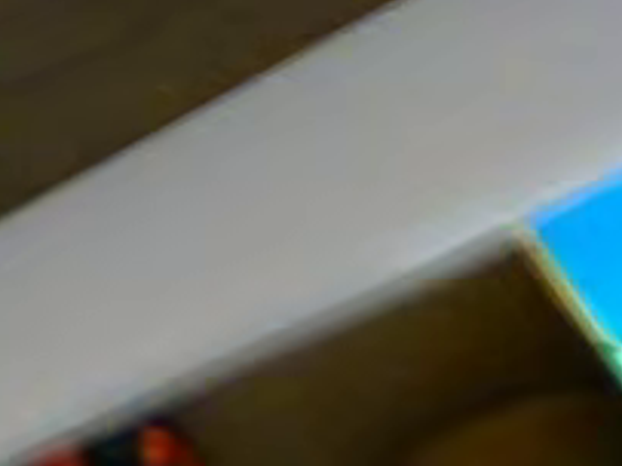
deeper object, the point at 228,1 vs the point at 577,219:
The point at 228,1.
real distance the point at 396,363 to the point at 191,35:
6.1 cm.
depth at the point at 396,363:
16.3 cm.
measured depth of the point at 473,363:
16.3 cm.
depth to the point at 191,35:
15.3 cm.
